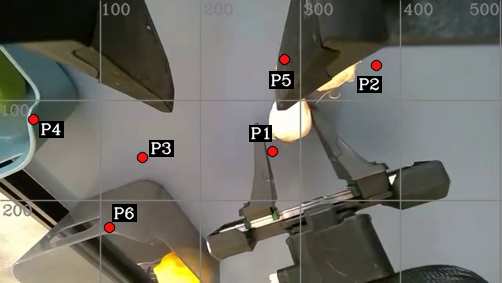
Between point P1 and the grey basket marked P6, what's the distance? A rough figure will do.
17cm
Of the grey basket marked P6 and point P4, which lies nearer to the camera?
point P4
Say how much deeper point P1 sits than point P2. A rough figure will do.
4cm
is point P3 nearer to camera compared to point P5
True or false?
false
